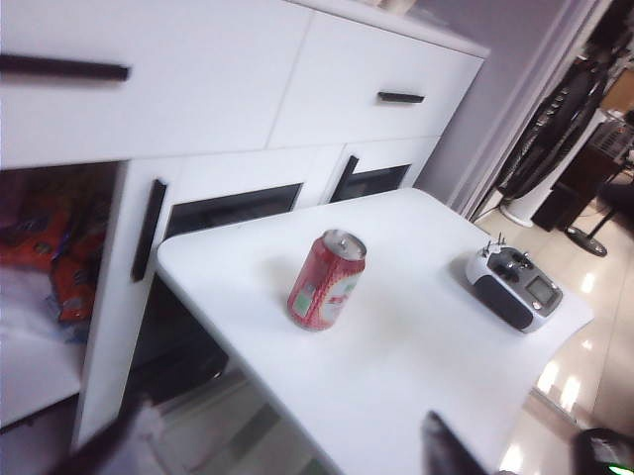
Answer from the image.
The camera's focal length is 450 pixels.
From the lens, the smooth white table seen at [415, 336] is about sixty centimetres away.
Of the surface at [460, 51] and the surface at [128, 142], the one in front from the camera's view is the surface at [128, 142].
Taking depth into account, the surface at [128, 142] and the red metal can seen at [327, 280] are twenty-five centimetres apart.
In the comparison between the red metal can seen at [327, 280] and the surface at [470, 234], the closer to the camera is the red metal can seen at [327, 280].
From the viewpoint of this photo, the surface at [496, 126] is ninety-eight centimetres away.
distance from the surface at [235, 74] to the smooth white table seen at [415, 336] is roughly forty centimetres
